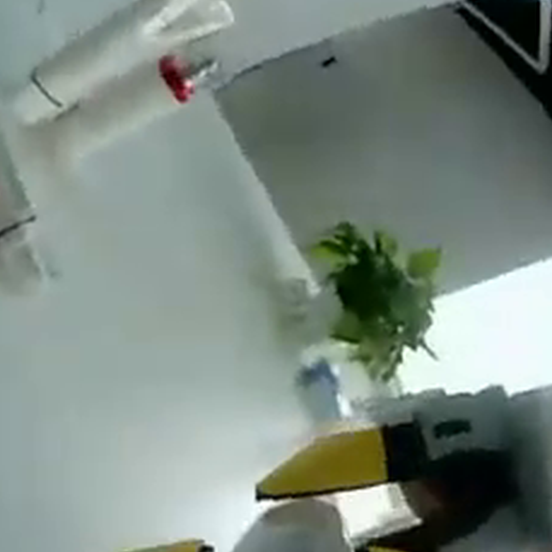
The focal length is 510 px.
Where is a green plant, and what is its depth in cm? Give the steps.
Location: (382, 290)
Edges: (364, 365), (379, 229)
Size in pixels = √((379 - 364)² + (365 - 229)²) = 137 px
Real size ≈ 32.1 cm
Depth = focal length × real size / size in pixels = 510 × 32.1 / 137 = 119.5 cm
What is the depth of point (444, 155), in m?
2.904
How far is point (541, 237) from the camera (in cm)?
259.7
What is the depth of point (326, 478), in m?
0.163
